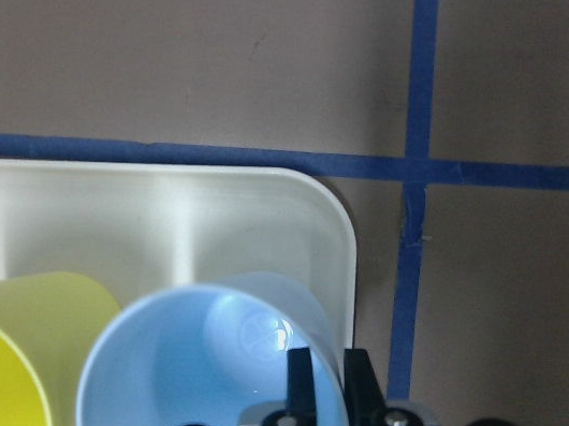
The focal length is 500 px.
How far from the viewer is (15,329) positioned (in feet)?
0.497

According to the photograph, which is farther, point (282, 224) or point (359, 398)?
point (282, 224)

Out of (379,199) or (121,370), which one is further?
(379,199)

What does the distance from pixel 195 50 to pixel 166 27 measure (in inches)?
0.64

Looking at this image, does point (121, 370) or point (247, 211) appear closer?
point (121, 370)

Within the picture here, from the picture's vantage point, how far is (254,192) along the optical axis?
21.5 cm

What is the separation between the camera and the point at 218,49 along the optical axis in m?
0.214

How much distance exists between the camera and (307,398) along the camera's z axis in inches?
5.00

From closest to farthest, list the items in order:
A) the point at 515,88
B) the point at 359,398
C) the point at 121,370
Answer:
the point at 359,398, the point at 121,370, the point at 515,88

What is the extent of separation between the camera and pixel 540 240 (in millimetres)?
212

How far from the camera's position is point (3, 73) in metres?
0.222

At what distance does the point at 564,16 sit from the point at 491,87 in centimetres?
4.0

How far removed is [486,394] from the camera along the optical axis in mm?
220

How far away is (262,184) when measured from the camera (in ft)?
0.702

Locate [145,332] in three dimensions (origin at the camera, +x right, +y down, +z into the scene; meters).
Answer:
(-0.049, 0.042, 0.179)

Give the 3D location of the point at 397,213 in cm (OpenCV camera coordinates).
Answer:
(4.9, 0.0, 21.5)

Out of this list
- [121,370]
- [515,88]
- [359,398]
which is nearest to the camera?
[359,398]

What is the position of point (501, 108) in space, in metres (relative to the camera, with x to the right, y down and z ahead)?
(0.091, -0.044, 0.207)

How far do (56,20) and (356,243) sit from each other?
0.540 feet

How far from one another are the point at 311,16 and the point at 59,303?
0.501ft

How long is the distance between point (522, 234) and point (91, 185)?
0.188 metres

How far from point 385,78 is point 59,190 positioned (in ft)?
0.496

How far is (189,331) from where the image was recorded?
202 mm
